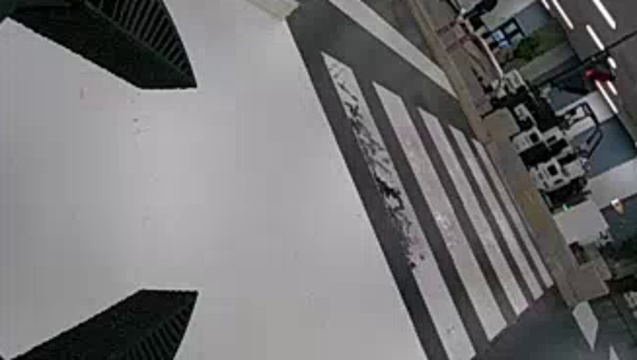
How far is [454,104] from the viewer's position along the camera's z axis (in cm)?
610.3

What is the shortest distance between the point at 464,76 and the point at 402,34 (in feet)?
8.20

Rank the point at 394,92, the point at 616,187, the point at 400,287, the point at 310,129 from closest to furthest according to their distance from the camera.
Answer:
the point at 310,129 < the point at 400,287 < the point at 394,92 < the point at 616,187

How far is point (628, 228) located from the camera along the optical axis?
1225.5 cm

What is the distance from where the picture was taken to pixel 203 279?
1.323ft

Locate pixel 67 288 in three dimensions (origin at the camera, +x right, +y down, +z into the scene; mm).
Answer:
(-180, 79, 312)

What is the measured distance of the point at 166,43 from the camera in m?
0.20

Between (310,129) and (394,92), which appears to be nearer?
(310,129)

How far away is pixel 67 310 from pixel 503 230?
195.99 inches

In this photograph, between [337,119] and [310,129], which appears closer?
[310,129]

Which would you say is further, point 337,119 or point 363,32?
point 363,32

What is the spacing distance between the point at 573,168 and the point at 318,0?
742.0 centimetres

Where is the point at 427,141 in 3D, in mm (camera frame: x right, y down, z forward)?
(1059, -377, 4044)

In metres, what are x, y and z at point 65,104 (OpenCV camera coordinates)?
(-0.223, -0.067, 0.386)

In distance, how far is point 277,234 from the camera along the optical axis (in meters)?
0.52

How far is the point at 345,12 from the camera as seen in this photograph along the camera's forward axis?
13.188 feet

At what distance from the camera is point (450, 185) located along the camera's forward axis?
3.94 metres

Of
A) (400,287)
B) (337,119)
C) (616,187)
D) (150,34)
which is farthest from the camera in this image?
(616,187)

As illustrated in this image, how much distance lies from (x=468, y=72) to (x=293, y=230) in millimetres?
8747

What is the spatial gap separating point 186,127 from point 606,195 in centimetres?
1531.8

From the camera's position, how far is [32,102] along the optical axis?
36.4 centimetres

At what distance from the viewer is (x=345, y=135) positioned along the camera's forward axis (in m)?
2.68

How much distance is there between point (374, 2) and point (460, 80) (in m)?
2.26
